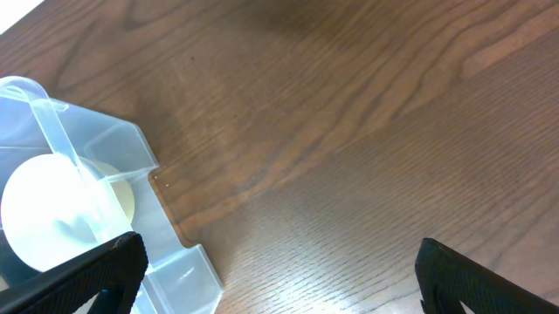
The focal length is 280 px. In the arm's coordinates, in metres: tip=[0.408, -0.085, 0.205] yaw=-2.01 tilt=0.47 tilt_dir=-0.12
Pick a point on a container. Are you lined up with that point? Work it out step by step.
Container: pixel (47, 126)
Spot straight below the gripper: (309, 190)
Offset right in the picture ≈ -0.186 m
Offset up in the picture ≈ 0.058 m
Picture right, in the arm's axes = (cos(yaw), sin(yaw)) = (cos(-2.01), sin(-2.01)) = (-0.425, -0.905)
Picture up, in the arm's axes = (-sin(yaw), cos(yaw)) = (0.905, -0.425)
Move = offset right * picture right + offset up * picture up = -0.186 * (-0.425, -0.905) + 0.058 * (0.905, -0.425) = (0.132, 0.144) m
Target = tip + move = (0.408, -0.085) + (0.132, 0.144) = (0.540, 0.059) m
Length of the move = sqrt(0.132^2 + 0.144^2) = 0.195 m
Lined up (within 0.02 m)? 0.195 >= 0.02, so no
